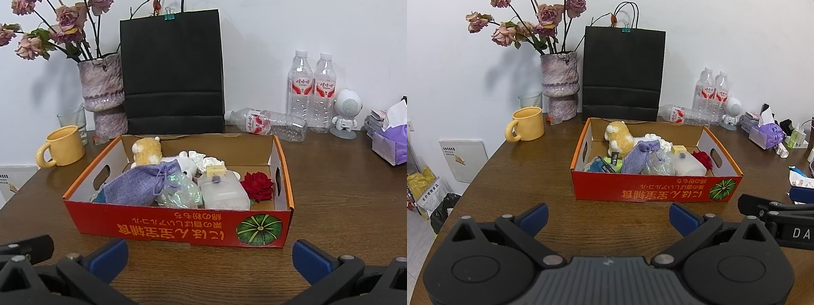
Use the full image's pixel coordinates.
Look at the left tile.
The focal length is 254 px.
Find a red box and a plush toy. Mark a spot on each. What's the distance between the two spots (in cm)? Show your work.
Red box: at (176, 230), depth ≈ 33.0 cm
Plush toy: at (147, 150), depth ≈ 45.4 cm
Gap across the image ≈ 14.1 cm
Depth gap = 45.4 - 33.0 = 12.4 cm
Straight-line distance = sqrt(gap across the image^2 + depth gap^2) = sqrt(14.1^2 + 12.4^2) = 18.8 cm
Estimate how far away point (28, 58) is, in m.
0.44
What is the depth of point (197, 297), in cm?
27.7
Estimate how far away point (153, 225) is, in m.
0.33
